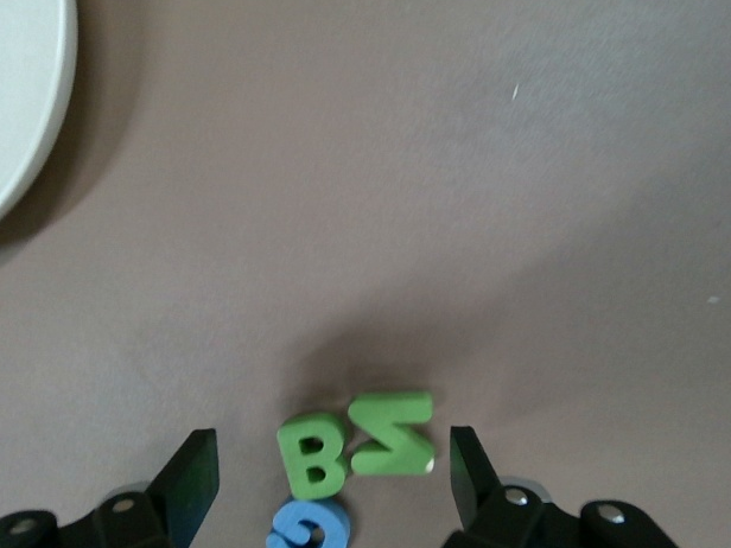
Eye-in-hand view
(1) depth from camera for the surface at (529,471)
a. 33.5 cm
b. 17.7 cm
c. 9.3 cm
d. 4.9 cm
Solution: b
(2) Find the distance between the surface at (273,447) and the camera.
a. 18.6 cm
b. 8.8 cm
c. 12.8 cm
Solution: a
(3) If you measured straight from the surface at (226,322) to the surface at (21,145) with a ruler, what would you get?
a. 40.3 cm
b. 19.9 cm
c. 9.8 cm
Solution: c
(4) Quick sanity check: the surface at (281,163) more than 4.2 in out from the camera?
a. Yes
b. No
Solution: a
